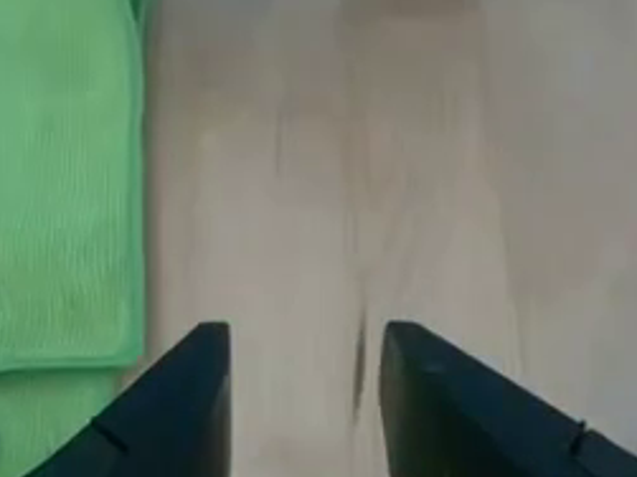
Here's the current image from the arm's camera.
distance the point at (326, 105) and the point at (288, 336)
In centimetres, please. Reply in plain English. The distance separating the point at (326, 105) and the point at (288, 336) is roughly 8 centimetres.
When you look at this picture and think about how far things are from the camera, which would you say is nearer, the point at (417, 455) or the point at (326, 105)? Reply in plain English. Between the point at (417, 455) and the point at (326, 105), the one that comes first in depth is the point at (417, 455).
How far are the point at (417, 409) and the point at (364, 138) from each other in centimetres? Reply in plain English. Going straight from the point at (417, 409) to the point at (364, 138) covers 18 centimetres.
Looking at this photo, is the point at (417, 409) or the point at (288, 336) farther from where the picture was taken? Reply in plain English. Between the point at (417, 409) and the point at (288, 336), the one lying at greater depth is the point at (288, 336).
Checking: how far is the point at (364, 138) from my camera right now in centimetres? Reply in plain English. Seen from the camera, the point at (364, 138) lies at a depth of 26 centimetres.
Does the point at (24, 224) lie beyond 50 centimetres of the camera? No
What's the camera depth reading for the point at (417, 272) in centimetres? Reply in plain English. The scene depth at the point at (417, 272) is 24 centimetres.
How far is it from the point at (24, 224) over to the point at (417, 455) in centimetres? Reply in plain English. The distance from the point at (24, 224) to the point at (417, 455) is 20 centimetres.
